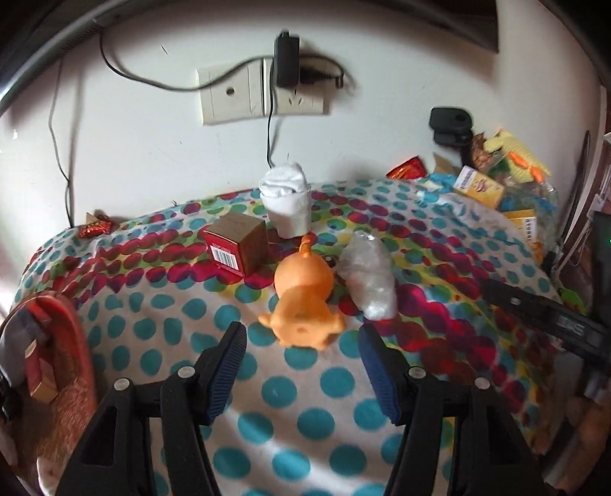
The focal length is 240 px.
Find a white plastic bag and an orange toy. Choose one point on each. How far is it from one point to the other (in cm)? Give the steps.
White plastic bag: at (366, 262), depth: about 18.8 cm
Orange toy: at (302, 319), depth: about 14.8 cm
Offset in the image plane: about 6.4 cm
Depth offset = 18.8 - 14.8 = 4.0 cm
Total distance = sqrt(offset in the image plane^2 + depth offset^2) = sqrt(6.4^2 + 4.0^2) = 7.5 cm
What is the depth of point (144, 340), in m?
0.169
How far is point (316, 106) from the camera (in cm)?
28.3
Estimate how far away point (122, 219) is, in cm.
31.4
